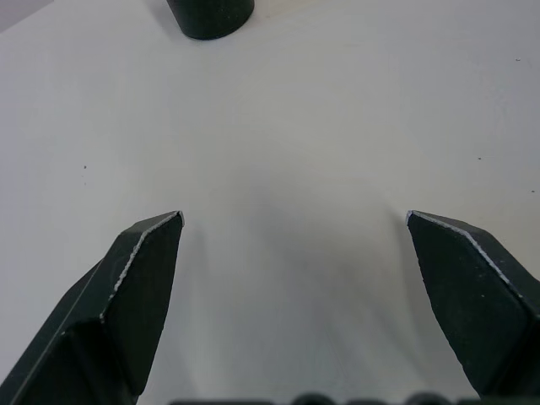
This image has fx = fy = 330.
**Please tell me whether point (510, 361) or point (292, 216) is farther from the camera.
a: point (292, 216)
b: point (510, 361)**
a

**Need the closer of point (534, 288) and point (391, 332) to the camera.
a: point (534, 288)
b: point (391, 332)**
a

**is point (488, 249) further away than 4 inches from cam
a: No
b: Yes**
a

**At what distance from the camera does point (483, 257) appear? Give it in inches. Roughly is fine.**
3 inches.

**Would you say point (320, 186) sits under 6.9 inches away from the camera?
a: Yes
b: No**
a

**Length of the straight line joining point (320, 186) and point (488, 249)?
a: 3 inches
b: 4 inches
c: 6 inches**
a

